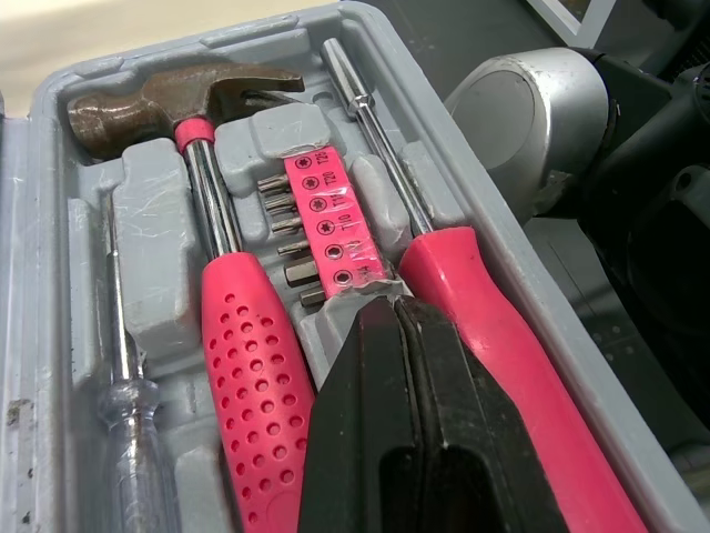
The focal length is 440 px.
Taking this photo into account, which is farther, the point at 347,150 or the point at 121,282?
the point at 347,150

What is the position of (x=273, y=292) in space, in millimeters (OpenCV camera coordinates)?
(-20, 6, 106)

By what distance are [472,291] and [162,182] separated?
0.281 ft

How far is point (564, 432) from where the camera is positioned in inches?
3.19

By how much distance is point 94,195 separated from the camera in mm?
121

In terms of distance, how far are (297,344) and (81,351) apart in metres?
0.048

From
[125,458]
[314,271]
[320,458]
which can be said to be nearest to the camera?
[320,458]

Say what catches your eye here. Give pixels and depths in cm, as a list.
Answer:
- screwdriver (489,300): 9.5 cm
- bit strip (321,223): 10.9 cm
- hammer (229,300): 10.2 cm

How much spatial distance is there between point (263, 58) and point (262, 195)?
5.7cm

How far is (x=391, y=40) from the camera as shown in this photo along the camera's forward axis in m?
0.140

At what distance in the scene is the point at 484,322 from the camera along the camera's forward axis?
0.302ft

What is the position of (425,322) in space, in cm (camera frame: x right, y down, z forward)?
(1.3, 1.1, 8.2)

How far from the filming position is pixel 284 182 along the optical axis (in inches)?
4.74

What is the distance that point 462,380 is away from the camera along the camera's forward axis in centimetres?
6.6

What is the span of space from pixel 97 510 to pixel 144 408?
0.066 ft

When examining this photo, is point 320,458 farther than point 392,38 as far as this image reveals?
No

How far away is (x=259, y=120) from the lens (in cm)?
12.3

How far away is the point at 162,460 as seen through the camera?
0.093m
